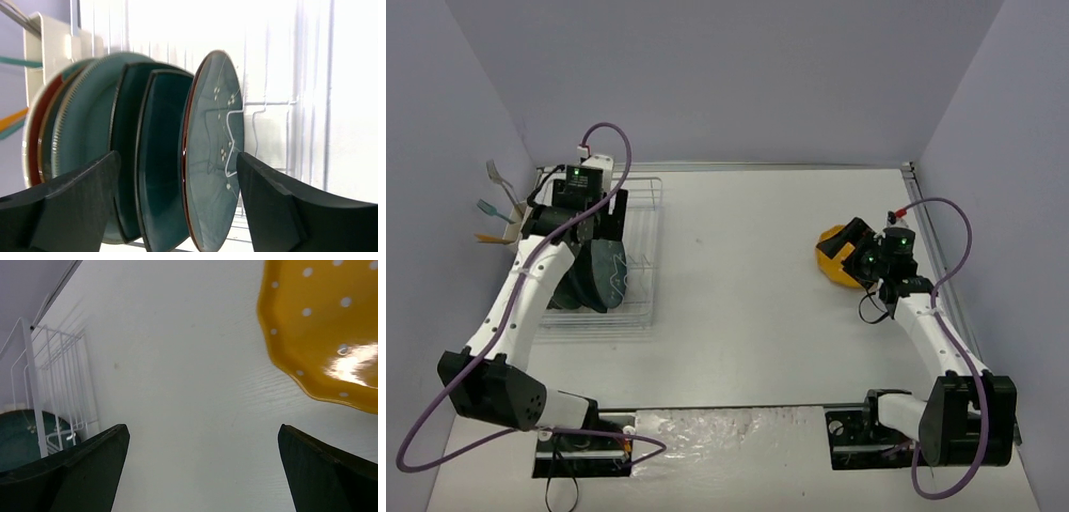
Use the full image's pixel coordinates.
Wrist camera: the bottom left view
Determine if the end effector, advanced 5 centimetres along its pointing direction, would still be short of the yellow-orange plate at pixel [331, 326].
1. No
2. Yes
2. Yes
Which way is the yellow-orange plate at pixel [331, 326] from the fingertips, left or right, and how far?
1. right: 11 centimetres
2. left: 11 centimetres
1. right: 11 centimetres
